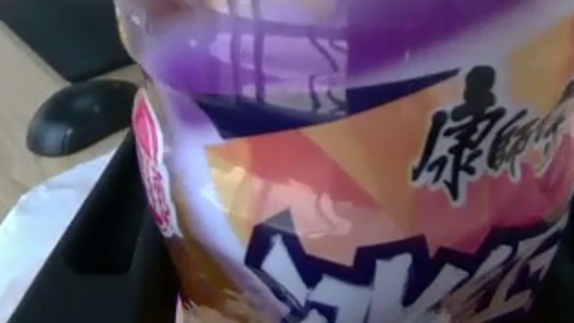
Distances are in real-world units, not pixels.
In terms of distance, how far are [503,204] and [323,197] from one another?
0.85 inches

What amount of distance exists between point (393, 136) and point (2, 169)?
39.5 cm

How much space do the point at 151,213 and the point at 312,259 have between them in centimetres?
3.0

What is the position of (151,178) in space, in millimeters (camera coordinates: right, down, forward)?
(-18, 2, 81)

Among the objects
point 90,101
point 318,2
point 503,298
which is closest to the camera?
point 318,2

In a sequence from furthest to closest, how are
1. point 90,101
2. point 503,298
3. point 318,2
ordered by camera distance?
point 90,101 → point 503,298 → point 318,2

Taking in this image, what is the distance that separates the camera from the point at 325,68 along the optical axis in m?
0.059

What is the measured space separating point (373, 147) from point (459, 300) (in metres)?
0.026

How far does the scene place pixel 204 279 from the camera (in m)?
0.081

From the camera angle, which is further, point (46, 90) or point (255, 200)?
point (46, 90)

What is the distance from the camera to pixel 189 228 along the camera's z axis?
0.252ft

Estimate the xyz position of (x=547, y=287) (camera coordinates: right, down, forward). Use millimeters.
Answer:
(36, 17, 83)

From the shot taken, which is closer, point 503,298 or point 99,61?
point 503,298

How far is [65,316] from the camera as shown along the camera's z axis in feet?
0.242

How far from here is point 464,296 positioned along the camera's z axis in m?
0.076

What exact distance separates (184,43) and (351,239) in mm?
29

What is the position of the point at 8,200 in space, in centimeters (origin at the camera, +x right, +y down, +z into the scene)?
(-17.7, 2.5, 37.7)

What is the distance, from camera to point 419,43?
0.058 meters

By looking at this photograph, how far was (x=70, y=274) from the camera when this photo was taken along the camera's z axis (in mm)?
79

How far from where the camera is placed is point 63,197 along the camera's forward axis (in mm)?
238

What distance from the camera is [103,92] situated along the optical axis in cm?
41.5

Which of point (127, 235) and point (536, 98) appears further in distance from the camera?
point (127, 235)
